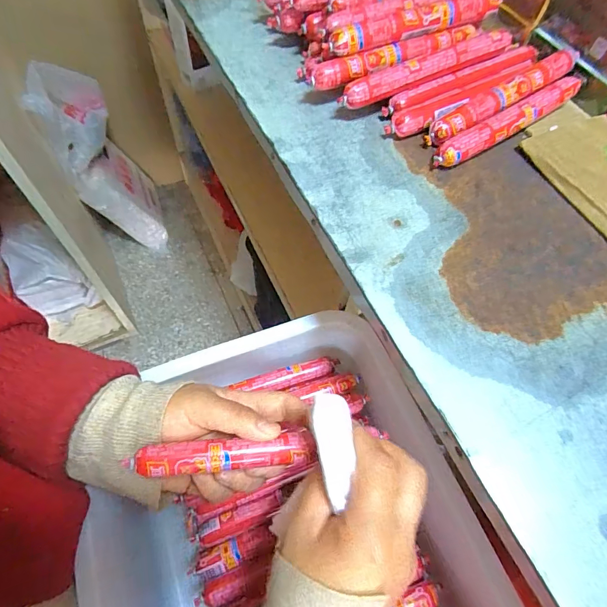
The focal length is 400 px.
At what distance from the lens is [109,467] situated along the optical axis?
0.832 ft

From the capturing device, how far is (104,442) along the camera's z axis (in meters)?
0.25

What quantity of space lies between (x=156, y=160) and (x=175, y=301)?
45.0cm

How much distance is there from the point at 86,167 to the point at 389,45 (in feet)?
2.93

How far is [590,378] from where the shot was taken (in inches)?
8.80

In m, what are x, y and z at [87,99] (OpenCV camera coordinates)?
(-0.507, -0.480, 0.934)

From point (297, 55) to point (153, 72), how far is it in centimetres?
79.1

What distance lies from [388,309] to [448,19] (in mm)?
266

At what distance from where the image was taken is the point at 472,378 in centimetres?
21.9

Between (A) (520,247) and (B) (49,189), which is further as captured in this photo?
(B) (49,189)

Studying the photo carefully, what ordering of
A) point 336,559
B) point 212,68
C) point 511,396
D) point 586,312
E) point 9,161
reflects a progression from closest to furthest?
point 336,559 < point 511,396 < point 586,312 < point 9,161 < point 212,68

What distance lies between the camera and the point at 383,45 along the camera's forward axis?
318 millimetres

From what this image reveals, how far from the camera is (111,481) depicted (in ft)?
0.85

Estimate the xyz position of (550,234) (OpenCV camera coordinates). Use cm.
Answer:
(17.2, -4.8, 27.8)

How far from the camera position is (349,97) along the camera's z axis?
12.03 inches

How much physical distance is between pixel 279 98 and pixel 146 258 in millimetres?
1006

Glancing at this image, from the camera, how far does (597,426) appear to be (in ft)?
0.69

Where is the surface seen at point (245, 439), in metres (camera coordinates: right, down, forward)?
(-0.037, 0.085, 0.250)

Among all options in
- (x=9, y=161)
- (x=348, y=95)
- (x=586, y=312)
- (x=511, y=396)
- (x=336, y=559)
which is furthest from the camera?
(x=9, y=161)

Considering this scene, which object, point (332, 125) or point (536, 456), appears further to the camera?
point (332, 125)

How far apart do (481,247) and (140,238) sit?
1134 mm

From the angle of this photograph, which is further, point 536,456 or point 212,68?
point 212,68

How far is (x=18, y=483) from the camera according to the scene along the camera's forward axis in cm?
20.8
